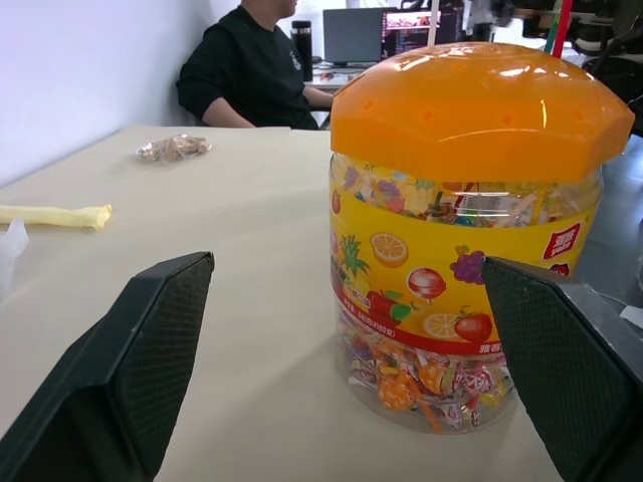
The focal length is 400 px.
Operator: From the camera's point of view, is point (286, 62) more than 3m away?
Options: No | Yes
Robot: No
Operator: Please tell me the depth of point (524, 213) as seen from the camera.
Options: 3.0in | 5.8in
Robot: 5.8in
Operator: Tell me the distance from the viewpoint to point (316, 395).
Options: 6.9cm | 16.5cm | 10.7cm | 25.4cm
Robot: 25.4cm
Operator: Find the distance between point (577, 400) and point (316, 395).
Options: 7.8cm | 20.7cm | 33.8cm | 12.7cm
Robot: 20.7cm
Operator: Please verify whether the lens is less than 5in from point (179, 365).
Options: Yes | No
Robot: Yes
